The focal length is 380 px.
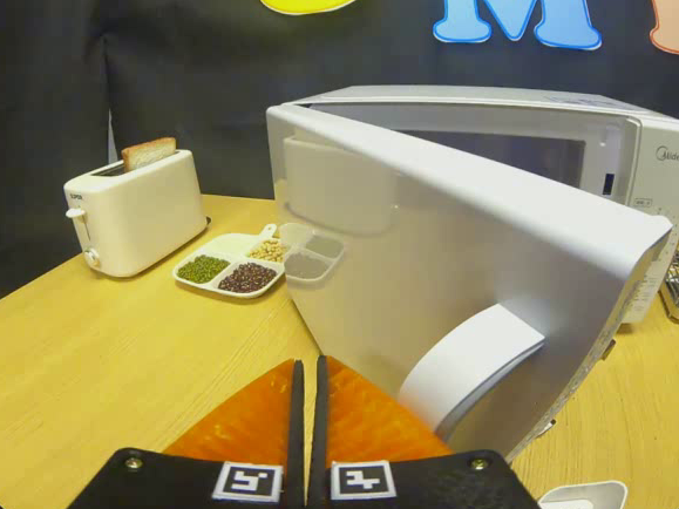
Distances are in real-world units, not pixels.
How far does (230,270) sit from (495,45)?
2.047ft

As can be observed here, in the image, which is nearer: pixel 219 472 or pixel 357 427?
pixel 219 472

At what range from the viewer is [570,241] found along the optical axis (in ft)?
0.296

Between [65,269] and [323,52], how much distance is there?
650 mm

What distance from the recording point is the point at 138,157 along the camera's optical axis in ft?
1.533

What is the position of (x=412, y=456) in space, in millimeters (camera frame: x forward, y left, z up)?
(87, -20, -62)

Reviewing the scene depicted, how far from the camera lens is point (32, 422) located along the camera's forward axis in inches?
9.51

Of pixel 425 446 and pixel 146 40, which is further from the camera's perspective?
pixel 146 40

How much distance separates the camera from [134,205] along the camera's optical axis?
18.17 inches

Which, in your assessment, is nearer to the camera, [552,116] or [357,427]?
[357,427]

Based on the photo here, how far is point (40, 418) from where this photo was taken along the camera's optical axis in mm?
250

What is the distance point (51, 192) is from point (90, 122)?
0.222 metres

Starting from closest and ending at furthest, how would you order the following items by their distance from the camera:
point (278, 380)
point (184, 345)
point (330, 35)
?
point (278, 380), point (184, 345), point (330, 35)

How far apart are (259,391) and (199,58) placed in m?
0.830

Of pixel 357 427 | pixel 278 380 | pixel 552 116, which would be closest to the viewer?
pixel 357 427

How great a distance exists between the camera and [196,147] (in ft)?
2.606

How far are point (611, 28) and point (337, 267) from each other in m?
0.720

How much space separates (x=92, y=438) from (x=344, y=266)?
0.912ft

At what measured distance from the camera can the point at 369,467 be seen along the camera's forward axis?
76 mm

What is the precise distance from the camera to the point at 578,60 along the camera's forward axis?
0.509 meters

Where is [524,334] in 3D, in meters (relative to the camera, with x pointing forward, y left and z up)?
(0.106, -0.057, -0.030)

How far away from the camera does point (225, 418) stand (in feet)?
0.342

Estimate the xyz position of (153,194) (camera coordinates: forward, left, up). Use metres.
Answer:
(0.489, 0.262, 0.092)
